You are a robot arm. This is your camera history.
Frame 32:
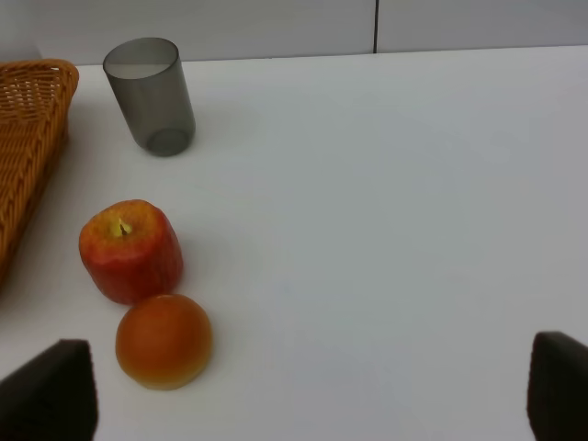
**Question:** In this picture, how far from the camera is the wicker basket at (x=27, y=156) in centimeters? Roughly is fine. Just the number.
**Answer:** 47

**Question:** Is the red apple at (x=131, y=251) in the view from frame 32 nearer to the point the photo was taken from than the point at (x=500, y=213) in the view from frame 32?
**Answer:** Yes.

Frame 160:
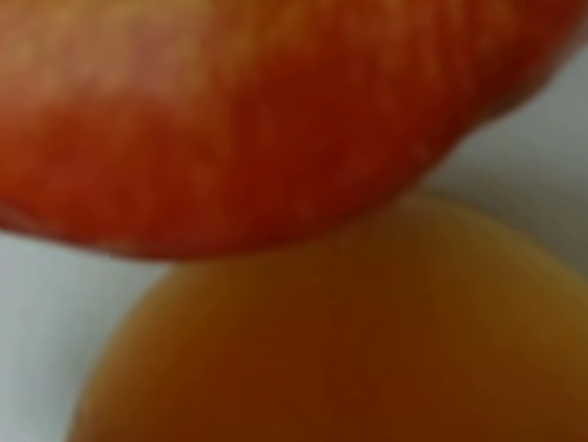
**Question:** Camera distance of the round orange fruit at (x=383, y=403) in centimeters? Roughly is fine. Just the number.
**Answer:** 8

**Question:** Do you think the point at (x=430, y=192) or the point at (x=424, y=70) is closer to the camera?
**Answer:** point at (x=424, y=70)

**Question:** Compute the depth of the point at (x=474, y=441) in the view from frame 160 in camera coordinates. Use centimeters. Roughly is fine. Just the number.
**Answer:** 8

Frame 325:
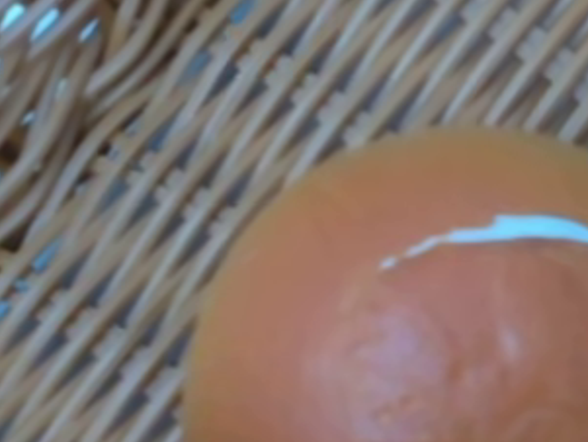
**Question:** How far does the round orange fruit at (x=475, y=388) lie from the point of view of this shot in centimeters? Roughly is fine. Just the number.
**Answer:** 11

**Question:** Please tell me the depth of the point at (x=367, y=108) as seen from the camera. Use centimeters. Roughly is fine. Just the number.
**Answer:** 17

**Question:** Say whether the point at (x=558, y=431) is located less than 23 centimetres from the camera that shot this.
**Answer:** Yes.

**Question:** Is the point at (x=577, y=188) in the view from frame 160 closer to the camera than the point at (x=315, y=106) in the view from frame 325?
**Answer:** Yes.

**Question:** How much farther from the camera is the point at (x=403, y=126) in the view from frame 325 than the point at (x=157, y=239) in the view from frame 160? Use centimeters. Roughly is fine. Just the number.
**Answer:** 11

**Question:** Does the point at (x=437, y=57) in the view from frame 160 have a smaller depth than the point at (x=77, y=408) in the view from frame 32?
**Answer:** Yes.

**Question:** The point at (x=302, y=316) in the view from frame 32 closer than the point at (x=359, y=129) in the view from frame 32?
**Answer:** Yes.

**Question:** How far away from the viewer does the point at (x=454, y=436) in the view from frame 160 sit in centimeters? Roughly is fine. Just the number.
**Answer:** 8

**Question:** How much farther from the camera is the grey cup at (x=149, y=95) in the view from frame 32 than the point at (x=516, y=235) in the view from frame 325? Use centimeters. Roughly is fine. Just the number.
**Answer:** 37

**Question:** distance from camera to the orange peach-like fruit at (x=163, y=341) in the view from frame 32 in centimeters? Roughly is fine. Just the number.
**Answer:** 37

